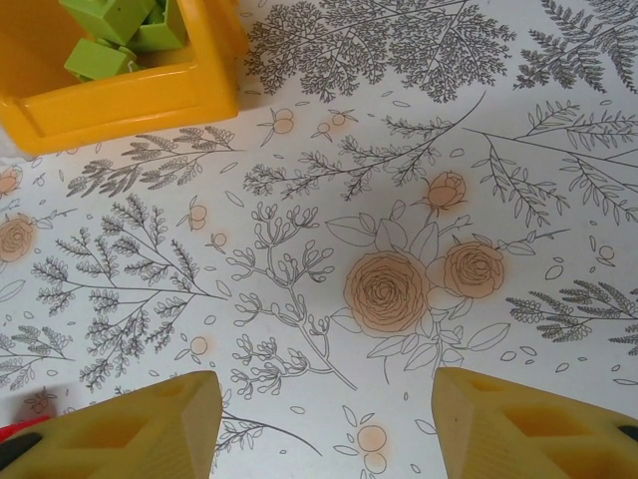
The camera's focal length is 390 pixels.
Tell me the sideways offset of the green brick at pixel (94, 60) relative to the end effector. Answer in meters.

left by 0.119

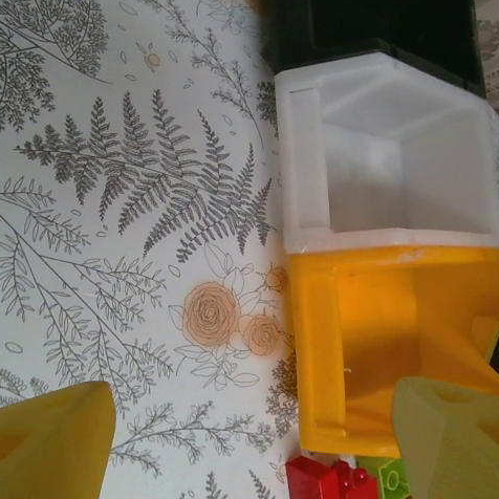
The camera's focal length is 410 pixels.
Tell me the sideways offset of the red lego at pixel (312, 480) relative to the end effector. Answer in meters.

right by 0.039

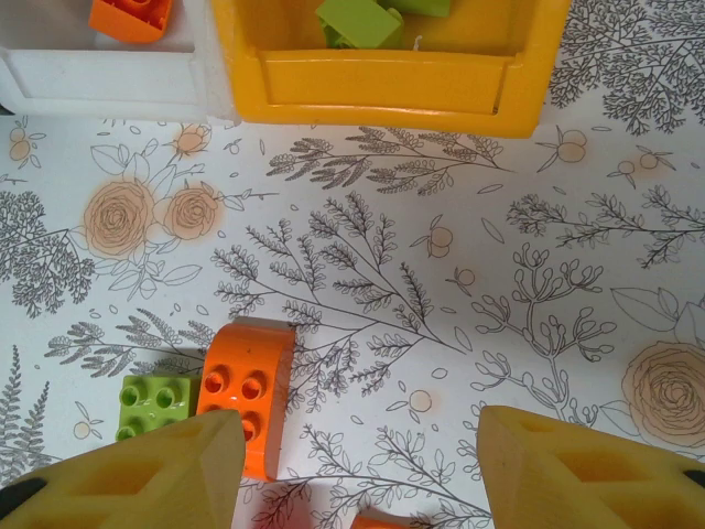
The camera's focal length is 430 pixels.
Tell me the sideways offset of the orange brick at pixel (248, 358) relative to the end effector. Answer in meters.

left by 0.044

